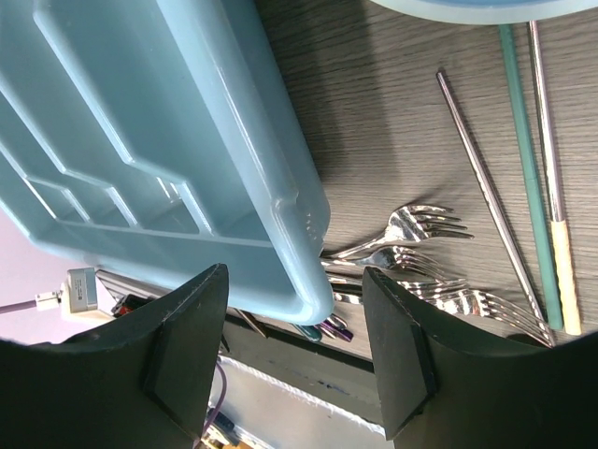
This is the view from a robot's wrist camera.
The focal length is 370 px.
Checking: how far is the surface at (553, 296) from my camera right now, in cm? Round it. 20 centimeters.
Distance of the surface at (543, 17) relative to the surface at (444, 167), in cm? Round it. 10 centimeters.
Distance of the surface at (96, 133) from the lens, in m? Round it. 0.32 meters.
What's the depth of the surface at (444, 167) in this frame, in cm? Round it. 20 centimeters.
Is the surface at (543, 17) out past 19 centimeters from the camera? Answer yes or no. No.
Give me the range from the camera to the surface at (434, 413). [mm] 69 millimeters.
